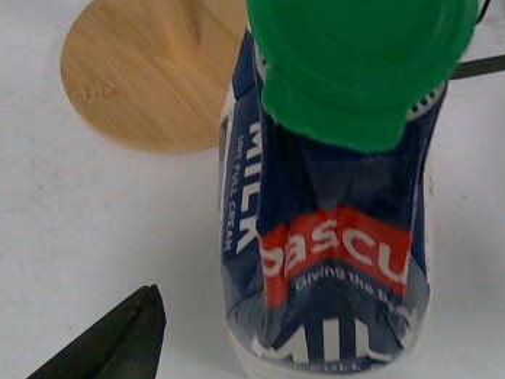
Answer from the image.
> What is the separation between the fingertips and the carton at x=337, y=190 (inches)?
Around 0.9 in
